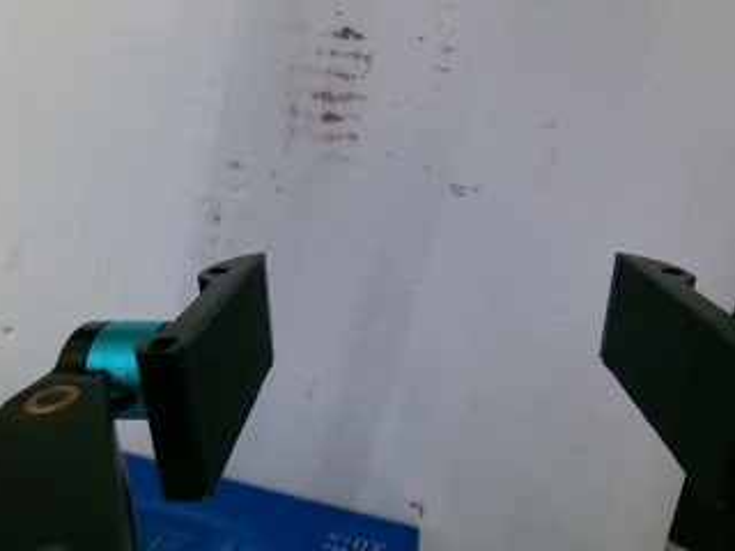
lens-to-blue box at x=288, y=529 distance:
27.2 cm.
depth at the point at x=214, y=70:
28.2 cm.
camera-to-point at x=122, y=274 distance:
30.1 cm.
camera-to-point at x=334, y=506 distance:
30.0 cm.
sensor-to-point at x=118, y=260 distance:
30.1 cm.
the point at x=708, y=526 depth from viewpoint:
29.2 cm.
